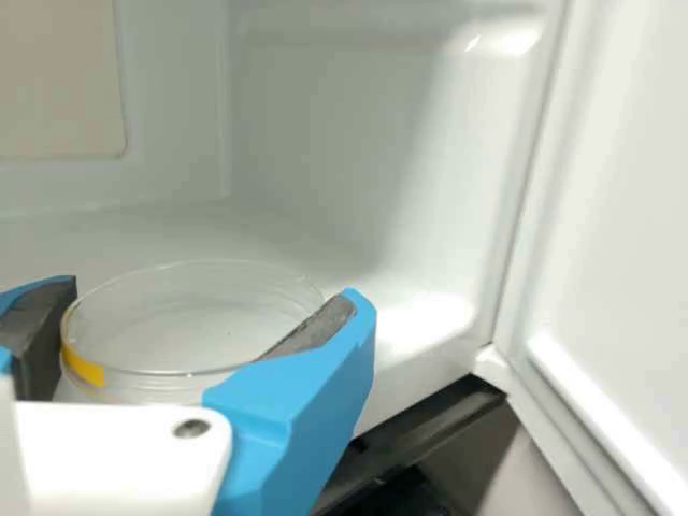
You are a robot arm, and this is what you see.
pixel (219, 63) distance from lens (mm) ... 373
